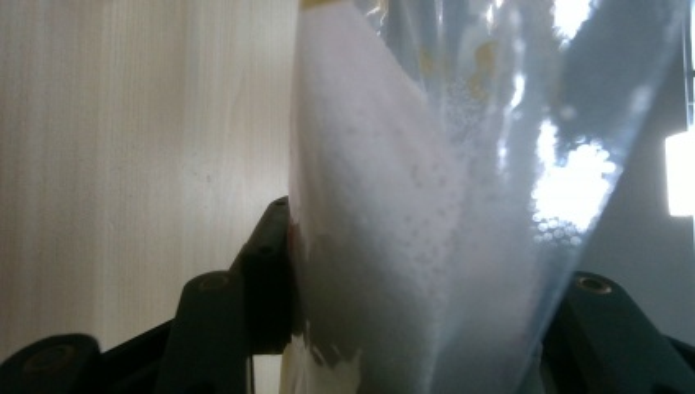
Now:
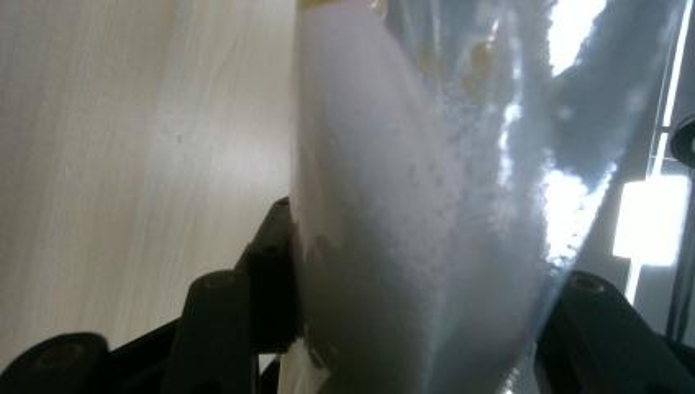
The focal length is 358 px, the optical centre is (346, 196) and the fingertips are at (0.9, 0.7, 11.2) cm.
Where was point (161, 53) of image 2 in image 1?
[178, 100]
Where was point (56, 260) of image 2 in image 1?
[115, 314]
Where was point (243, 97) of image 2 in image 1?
[260, 129]
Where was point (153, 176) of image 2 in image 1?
[190, 218]
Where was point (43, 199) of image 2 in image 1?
[94, 257]
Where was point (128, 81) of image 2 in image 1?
[152, 132]
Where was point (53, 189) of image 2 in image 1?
[102, 246]
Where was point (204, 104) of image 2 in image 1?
[225, 141]
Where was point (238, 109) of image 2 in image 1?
[258, 140]
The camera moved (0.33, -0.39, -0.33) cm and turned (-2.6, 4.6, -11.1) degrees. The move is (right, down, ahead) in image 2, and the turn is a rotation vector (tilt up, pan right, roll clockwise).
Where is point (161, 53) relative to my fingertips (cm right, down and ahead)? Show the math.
In image 1: (178, 100)
Lens distortion: small
With the camera's turn undone = (178, 100) rotated by (2.6, -4.6, 11.1) degrees = (164, 43)
Disparity in y = 43 - 53 = -10 px
Pixels from centre = 43 - 196 = -153 px
Depth = (focal length * move down - pixels from centre * move ahead) / disparity = (358 * (-0.39) - (-153) * (-0.33)) / (-10) = (-139.62 - 50.49) / (-10) = -190.11 / (-10) = 19.0 cm
Right of the camera = (x - centre x) * depth / focal length = (161 - 346) * 19.0 / 358 = -9.8 cm
Down from the camera = (y - centre y) * depth / focal length = (53 - 196) * 19.0 / 358 = -7.6 cm
From the fingertips = (right, down, depth) - fingertips = (-9.8, -7.6, 19.0) - (0.9, 0.7, 11.2) = (-10.7, -8.3, 7.8) cm
Between the fingers? no
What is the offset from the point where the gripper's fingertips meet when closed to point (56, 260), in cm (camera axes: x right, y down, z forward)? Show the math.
In image 1: (115, 314)
Lens distortion: small
With the camera's turn undone = (115, 314) rotated by (2.6, -4.6, 11.1) degrees = (57, 251)
Disparity in y = 251 - 260 = -9 px, too small to triangulate
Depth ~ 15.3 cm
Right of the camera ~ -12.6 cm
Down from the camera ~ 2.7 cm
From the fingertips = (right, down, depth) - fingertips = (-12.6, 2.7, 15.3) - (0.9, 0.7, 11.2) = (-13.5, 2.0, 4.1) cm
Between the fingers? no
